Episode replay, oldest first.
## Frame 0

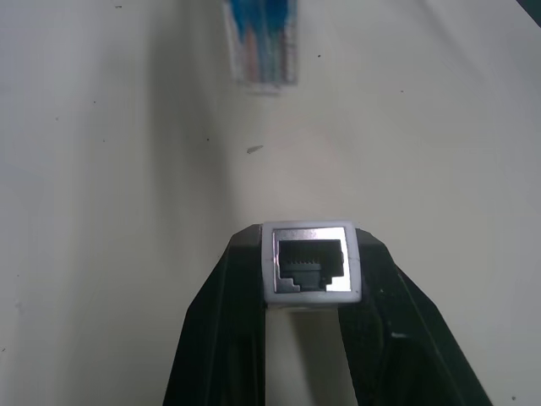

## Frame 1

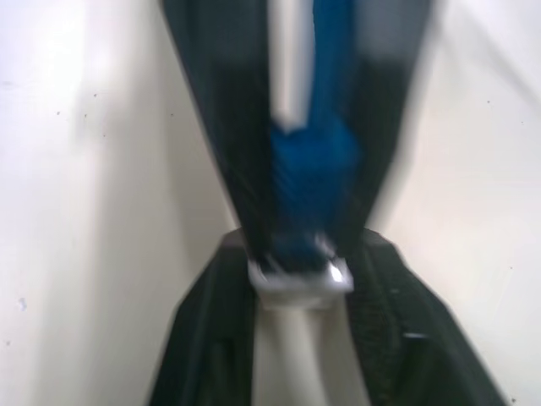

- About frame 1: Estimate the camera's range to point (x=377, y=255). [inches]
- 2.9 in.
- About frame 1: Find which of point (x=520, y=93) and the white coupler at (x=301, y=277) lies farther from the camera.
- Point (x=520, y=93).
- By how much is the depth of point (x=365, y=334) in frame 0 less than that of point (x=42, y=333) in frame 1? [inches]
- 1.3 in.
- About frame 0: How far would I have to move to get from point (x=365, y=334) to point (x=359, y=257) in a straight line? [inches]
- 0.6 in.
